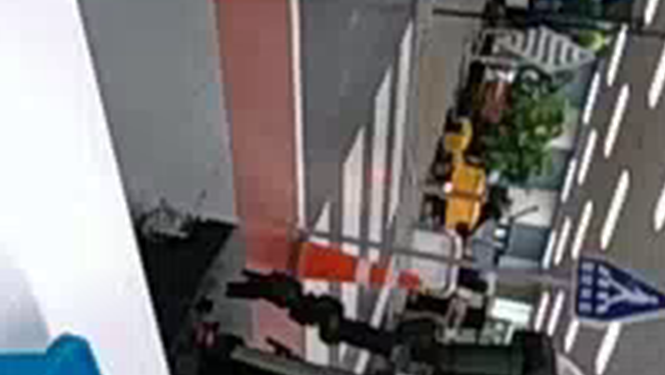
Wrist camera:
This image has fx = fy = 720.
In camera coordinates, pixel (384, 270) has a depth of 4.25 m.
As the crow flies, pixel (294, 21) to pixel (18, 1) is 3.15 m.
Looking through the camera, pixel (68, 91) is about 0.55 m away.
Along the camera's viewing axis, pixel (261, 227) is 3.56 m out.
